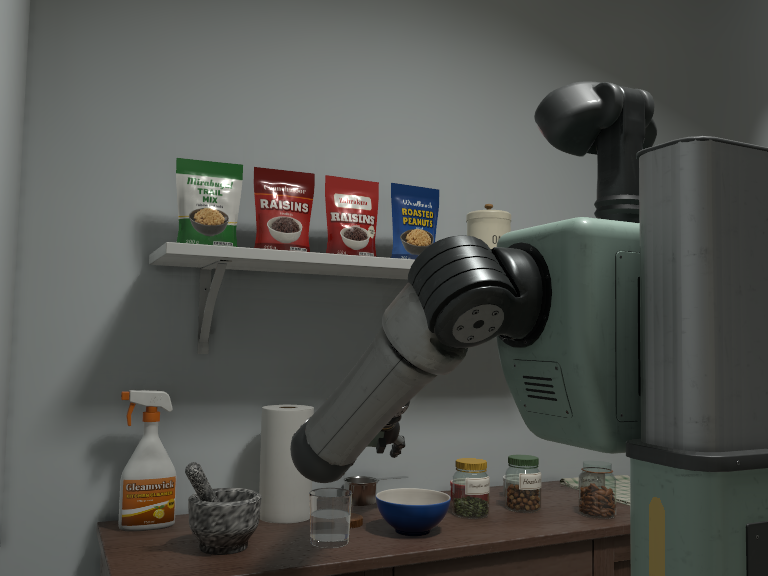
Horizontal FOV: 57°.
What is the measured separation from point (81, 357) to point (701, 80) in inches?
78.96

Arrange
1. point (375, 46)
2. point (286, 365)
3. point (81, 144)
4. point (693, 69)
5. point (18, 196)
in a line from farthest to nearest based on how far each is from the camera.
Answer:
point (693, 69)
point (375, 46)
point (286, 365)
point (81, 144)
point (18, 196)

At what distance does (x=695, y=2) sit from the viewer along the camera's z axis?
7.432 feet

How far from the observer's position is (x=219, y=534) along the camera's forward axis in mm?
1206

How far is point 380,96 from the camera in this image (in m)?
1.754

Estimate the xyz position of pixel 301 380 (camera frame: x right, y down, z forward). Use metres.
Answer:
(-0.191, 0.214, 1.626)

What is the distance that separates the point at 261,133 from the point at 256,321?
1.419 feet

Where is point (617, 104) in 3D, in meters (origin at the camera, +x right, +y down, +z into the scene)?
(0.305, -0.240, 0.916)

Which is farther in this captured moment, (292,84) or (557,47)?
(557,47)

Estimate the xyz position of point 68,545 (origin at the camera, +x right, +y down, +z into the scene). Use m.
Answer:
(-0.629, 0.513, 1.399)

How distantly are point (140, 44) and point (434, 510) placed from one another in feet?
3.760

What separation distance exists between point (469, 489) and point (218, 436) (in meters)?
0.556

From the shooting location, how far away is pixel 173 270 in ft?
4.970

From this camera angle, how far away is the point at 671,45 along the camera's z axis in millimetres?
2208

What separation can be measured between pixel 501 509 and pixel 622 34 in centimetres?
144.8

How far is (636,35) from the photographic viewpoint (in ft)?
7.036

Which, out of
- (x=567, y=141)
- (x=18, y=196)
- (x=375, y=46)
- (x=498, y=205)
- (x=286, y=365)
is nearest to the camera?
(x=567, y=141)

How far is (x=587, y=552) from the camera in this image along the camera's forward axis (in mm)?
1443

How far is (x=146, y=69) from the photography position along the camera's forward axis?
4.964 feet

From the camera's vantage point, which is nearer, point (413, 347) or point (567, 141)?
point (413, 347)

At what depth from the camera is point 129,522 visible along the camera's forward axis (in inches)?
53.19

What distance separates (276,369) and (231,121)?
572 mm

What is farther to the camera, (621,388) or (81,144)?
(81,144)
